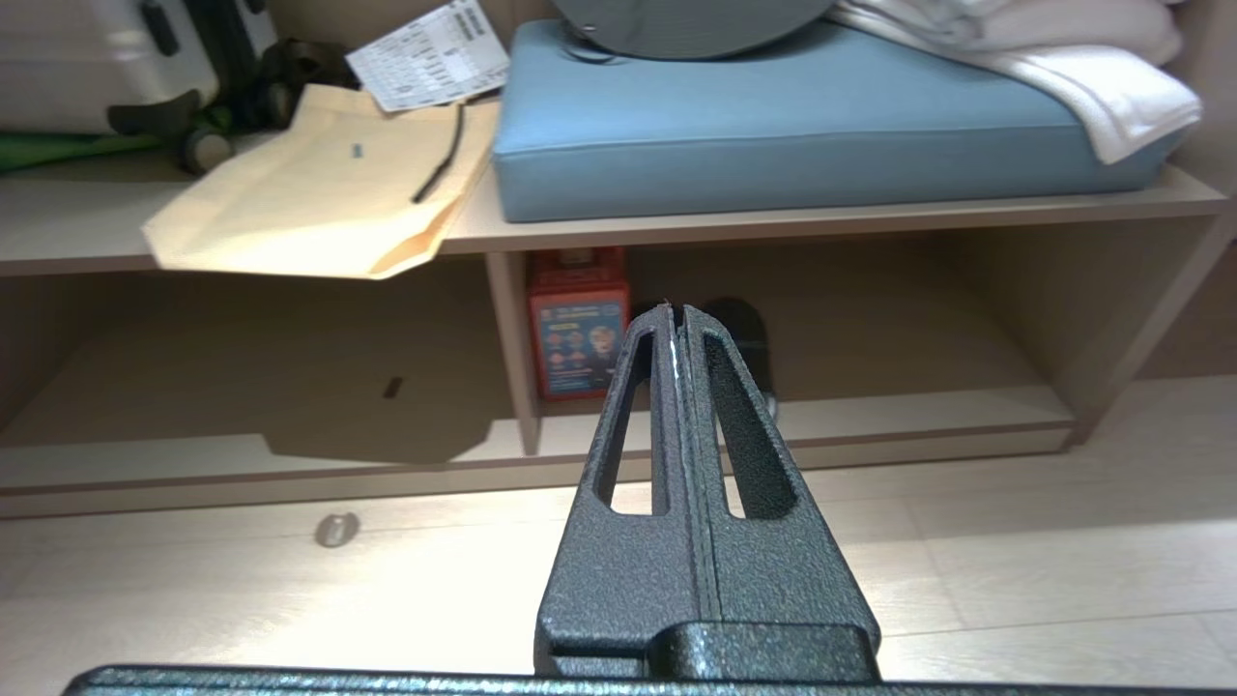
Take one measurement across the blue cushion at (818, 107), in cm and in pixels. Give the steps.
Real size ~ 57.1 cm
Edge pixels: (501, 123), (1049, 96)
Size in pixels = sqrt((1049 - 501)**2 + (123 - 96)**2) = 549 px
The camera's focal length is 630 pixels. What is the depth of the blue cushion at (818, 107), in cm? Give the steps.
Depth = focal length * real size / size in pixels = 630 * 57.1 / 549 = 65.5 cm
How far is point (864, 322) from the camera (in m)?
1.075
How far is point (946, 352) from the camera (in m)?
1.019
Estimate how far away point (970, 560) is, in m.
0.832
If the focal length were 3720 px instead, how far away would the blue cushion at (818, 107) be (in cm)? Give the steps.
Depth = focal length * real size / size in pixels = 3720 * 57.1 / 549 = 386.9 cm
